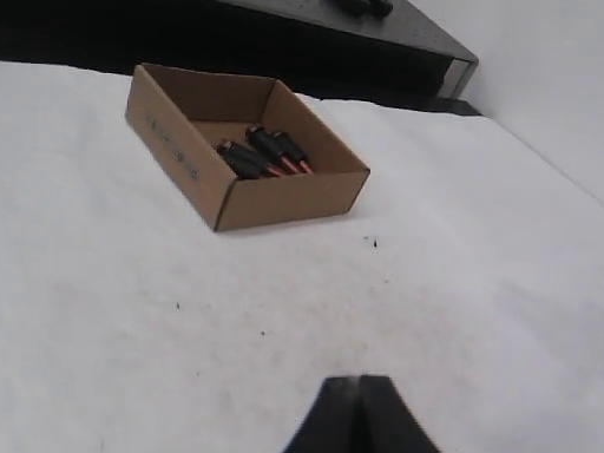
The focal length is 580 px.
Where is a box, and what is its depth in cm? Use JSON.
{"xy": [288, 199], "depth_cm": 46.3}
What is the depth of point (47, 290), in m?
0.336
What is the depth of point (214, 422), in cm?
31.7
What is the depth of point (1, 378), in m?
0.286
